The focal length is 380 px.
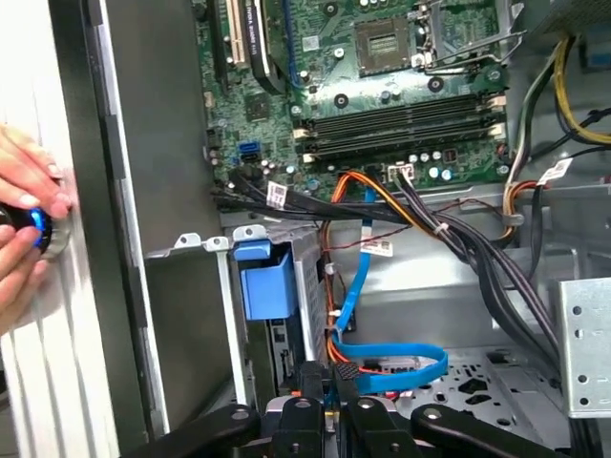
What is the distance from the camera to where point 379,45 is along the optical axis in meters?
0.303

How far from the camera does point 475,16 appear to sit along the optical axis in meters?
0.288

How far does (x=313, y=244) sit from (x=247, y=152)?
0.119 metres

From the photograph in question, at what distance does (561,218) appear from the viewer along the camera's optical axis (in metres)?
0.219

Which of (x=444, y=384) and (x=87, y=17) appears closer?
(x=87, y=17)

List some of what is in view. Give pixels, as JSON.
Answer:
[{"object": "blue flat cable", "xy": [403, 382]}]

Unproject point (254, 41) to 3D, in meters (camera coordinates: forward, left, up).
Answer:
(0.254, 0.033, 0.129)

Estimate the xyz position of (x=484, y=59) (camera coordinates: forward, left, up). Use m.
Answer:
(0.286, -0.138, 0.132)

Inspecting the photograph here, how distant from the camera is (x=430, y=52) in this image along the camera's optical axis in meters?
0.294

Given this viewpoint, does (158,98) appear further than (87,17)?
Yes

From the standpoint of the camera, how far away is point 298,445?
90 mm

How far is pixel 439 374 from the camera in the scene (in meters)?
0.183

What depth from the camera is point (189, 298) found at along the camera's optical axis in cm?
27.7

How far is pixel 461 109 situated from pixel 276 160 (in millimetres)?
153

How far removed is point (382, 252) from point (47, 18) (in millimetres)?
411

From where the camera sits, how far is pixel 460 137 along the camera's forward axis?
0.289 m

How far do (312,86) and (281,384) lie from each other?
0.235m

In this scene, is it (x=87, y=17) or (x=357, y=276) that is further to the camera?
(x=357, y=276)
